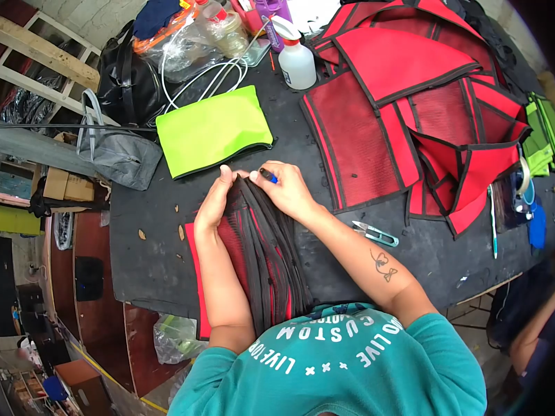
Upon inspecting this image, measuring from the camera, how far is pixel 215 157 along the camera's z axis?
17.55 inches

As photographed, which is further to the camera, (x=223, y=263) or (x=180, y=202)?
(x=180, y=202)

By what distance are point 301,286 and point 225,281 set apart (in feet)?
0.449

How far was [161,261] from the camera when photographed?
49.1 cm

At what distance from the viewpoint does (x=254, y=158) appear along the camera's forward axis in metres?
0.471

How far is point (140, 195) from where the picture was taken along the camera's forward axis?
0.525m

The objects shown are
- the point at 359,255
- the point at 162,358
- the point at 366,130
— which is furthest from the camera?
the point at 162,358

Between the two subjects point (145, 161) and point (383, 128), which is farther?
point (145, 161)

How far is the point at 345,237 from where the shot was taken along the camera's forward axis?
304mm

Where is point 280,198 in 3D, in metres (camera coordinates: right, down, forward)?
(0.005, -0.015, 0.316)

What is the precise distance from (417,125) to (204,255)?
453mm

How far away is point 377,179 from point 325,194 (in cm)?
11.2

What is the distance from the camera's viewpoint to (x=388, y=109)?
1.067 ft

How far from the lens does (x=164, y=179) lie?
0.514m

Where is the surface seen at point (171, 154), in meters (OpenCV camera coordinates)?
(-0.244, -0.124, 0.440)

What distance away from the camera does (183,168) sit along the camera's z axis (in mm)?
446

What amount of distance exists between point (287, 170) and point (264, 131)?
18.2 cm

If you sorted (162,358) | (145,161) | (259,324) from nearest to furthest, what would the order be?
1. (259,324)
2. (145,161)
3. (162,358)

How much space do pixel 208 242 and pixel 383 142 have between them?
365 mm

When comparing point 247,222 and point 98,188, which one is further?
point 98,188

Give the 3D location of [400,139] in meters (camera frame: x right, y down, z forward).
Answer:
(0.224, -0.121, 0.325)

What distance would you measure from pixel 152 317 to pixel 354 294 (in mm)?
963

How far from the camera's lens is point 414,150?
311 mm
